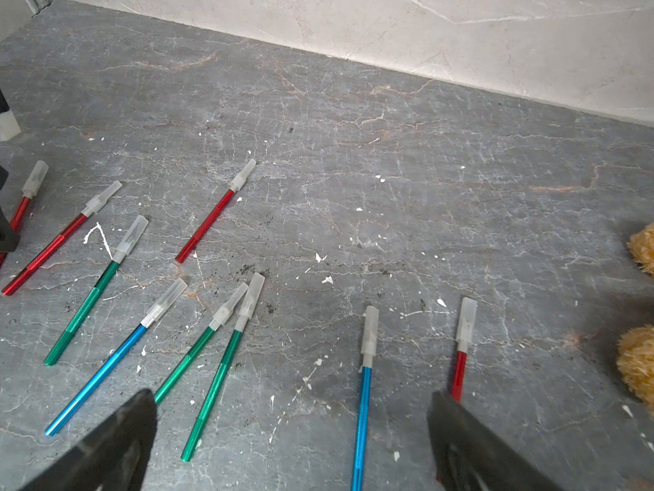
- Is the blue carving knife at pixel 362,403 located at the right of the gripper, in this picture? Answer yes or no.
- Yes.
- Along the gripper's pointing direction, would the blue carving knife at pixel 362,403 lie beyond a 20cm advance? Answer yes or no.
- No.
